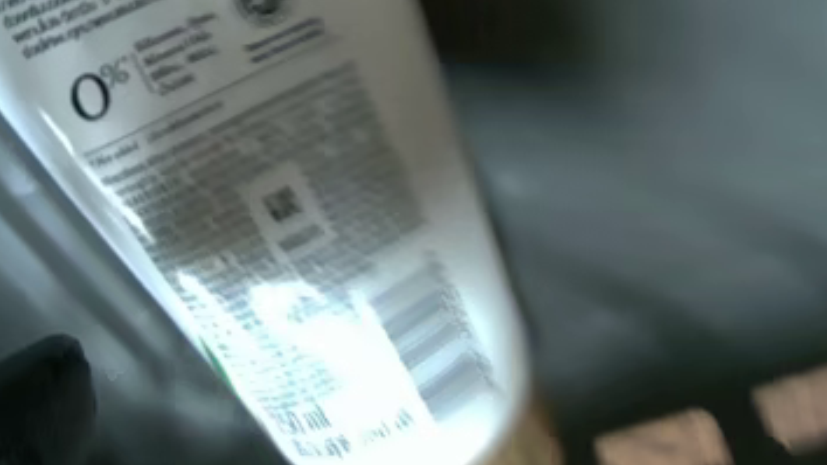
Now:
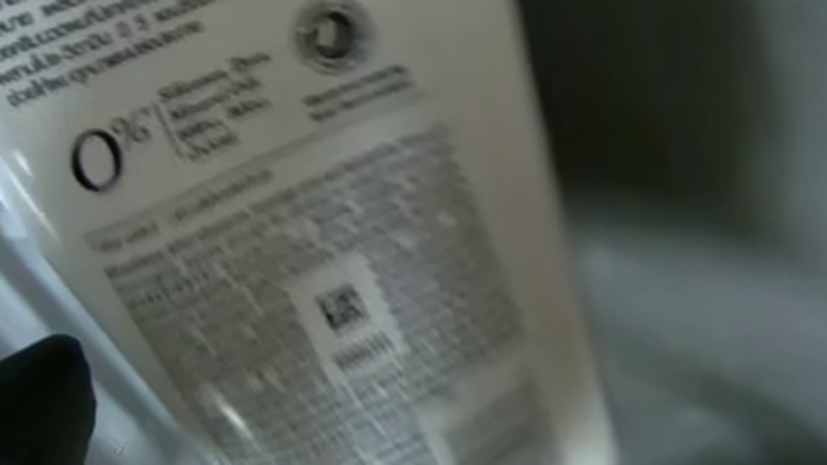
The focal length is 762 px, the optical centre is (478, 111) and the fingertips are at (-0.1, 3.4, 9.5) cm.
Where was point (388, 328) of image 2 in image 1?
[320, 220]
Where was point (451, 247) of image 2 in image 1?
[365, 156]
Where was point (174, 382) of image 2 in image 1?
[157, 266]
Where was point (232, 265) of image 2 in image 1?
[197, 174]
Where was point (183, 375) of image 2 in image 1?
[164, 260]
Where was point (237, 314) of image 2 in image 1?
[203, 211]
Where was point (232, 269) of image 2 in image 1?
[197, 177]
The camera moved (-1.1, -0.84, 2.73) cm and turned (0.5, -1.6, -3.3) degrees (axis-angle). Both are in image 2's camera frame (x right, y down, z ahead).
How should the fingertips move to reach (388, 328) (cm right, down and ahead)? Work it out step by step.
Same point in image 1: (320, 220)
Lens distortion: small
Without the rotation = (320, 220) rotated by (-0.5, 1.6, 3.3) degrees = (336, 218)
Disparity in y = 218 − 328 = -110 px
Pixels from centre = 218 − 111 = 107 px
Depth = (focal length × move down − pixels from centre × move ahead) / disparity = (762 × (-0.84) − 107 × 2.73) / (-110) = (-640.08 − 292.11) / (-110) = -932.19 / (-110) = 8.5 cm
Right of the camera = (x − centre x) × depth / focal length = (388 − 478) × 8.5 / 762 = -1.0 cm
Down from the camera = (y − centre y) × depth / focal length = (328 − 111) × 8.5 / 762 = 2.4 cm
From the fingertips = (right, down, depth) − fingertips = (-1.0, 2.4, 8.5) − (-0.1, 3.4, 9.5) = (-0.9, -1.0, -1.0) cm
If I closed now, would that point be between the fingertips? maybe
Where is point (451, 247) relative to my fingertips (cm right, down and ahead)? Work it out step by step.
Same point in image 1: (365, 156)
Lens distortion: small
Without the rotation = (365, 156) rotated by (-0.5, 1.6, 3.3) degrees = (384, 157)
Disparity in y = 157 − 247 = -90 px
Pixels from centre = 157 − 111 = 46 px
Depth = (focal length × move down − pixels from centre × move ahead) / disparity = (762 × (-0.84) − 46 × 2.73) / (-90) = (-640.08 − 125.58) / (-90) = -765.66 / (-90) = 8.5 cm
Right of the camera = (x − centre x) × depth / focal length = (451 − 478) × 8.5 / 762 = -0.3 cm
Down from the camera = (y − centre y) × depth / focal length = (247 − 111) × 8.5 / 762 = 1.5 cm
From the fingertips = (right, down, depth) − fingertips = (-0.3, 1.5, 8.5) − (-0.1, 3.4, 9.5) = (-0.2, -1.9, -1.0) cm
If I closed now, would that point be between the fingertips? no
